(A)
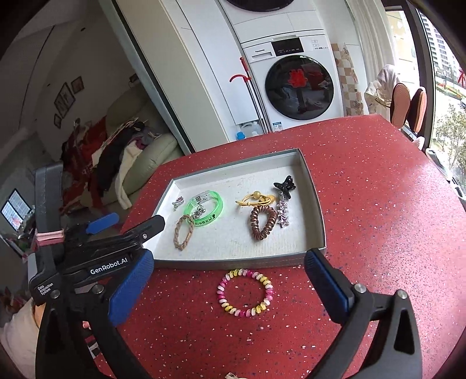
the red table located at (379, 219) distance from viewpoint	18.4 cm
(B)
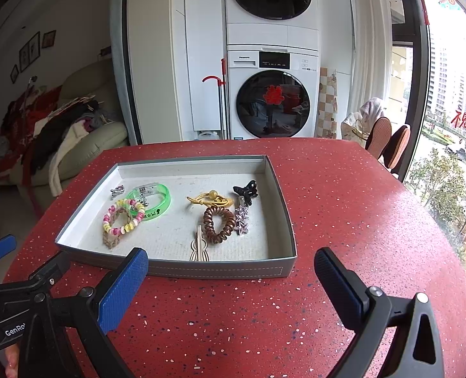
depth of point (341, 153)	42.1 cm
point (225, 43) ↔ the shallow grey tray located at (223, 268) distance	128.6 cm
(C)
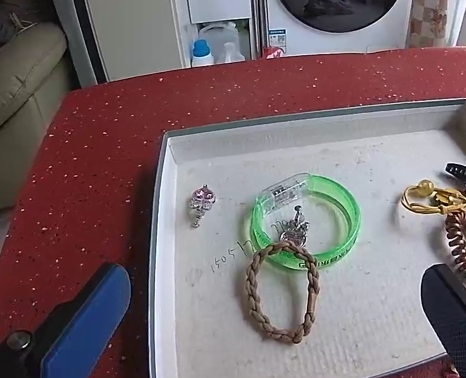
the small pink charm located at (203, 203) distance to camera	26.3 cm
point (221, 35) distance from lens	122.5 cm
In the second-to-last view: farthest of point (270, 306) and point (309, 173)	point (309, 173)
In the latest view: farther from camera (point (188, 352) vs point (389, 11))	point (389, 11)
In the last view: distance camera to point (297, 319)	20.0 cm
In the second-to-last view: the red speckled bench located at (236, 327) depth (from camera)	14.3 cm
